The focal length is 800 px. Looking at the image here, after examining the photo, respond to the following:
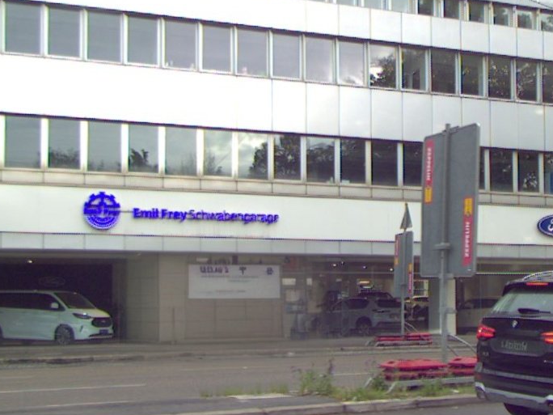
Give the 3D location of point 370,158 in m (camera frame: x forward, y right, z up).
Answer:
(36.33, 4.34, 2.12)

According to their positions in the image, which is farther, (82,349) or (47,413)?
(82,349)

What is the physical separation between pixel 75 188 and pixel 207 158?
824cm

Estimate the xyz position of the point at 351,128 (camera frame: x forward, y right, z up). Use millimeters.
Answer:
(28944, 2742, 2725)

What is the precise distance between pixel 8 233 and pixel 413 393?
18.6m

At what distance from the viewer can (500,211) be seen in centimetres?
3039

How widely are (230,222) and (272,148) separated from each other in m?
5.20

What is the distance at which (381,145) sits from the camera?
108ft

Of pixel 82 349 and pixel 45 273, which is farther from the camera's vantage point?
pixel 45 273

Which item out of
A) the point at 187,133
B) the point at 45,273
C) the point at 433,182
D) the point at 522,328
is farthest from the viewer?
the point at 45,273

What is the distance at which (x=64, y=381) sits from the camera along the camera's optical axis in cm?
1318

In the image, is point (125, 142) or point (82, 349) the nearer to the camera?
point (82, 349)

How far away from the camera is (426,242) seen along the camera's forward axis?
1150 centimetres

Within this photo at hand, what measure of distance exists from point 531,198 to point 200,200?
13100 mm

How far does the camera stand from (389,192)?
2910 centimetres

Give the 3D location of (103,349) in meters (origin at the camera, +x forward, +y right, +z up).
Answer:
(22.09, -4.75, -3.79)

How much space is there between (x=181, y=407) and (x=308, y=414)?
139 cm

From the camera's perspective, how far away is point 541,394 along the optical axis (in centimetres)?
702

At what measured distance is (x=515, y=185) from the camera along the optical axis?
31.0 metres

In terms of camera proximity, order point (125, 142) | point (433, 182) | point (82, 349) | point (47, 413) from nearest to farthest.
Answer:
point (47, 413)
point (433, 182)
point (82, 349)
point (125, 142)

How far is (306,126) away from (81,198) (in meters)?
8.15

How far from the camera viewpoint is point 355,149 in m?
31.3

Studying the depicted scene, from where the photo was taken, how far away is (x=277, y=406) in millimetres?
8748
